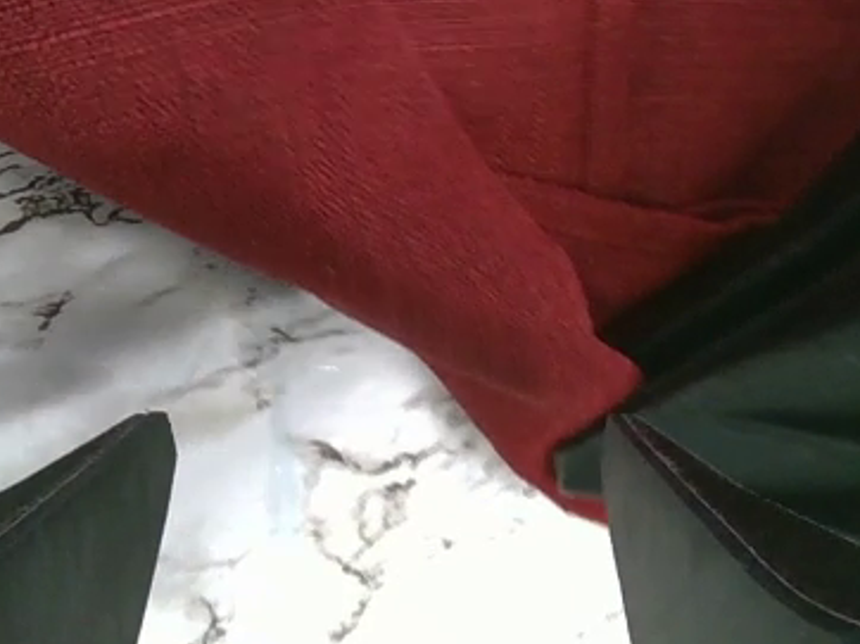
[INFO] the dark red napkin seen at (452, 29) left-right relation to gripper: Right
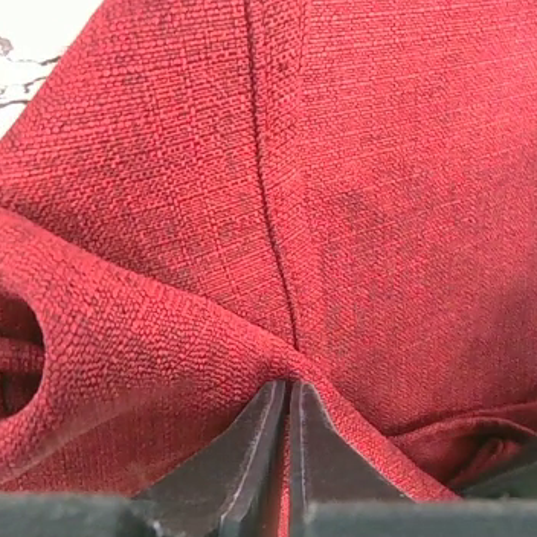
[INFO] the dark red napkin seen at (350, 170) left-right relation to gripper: Right
